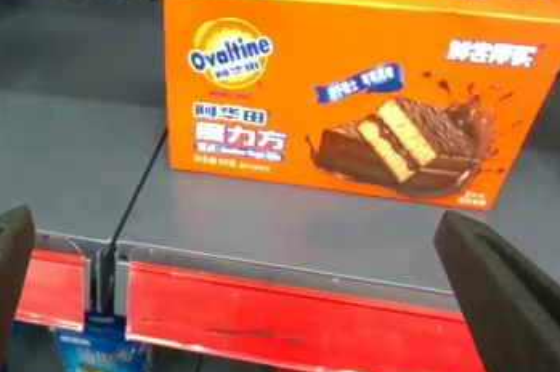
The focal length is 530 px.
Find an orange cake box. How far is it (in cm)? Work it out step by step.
Location: (358, 84)
Opposite edges: (168, 74), (542, 101)
Span in pixels = √((542 − 168)² + (101 − 74)²) = 375 px
Real span ≈ 16.5 cm
Distance from the camera = focal length × real span / span in pixels = 530 × 16.5 / 375 = 23.3 cm
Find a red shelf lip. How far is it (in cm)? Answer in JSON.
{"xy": [280, 324], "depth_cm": 24.0}
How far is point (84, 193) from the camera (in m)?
0.279
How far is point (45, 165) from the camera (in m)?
0.296
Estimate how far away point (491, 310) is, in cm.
10.0
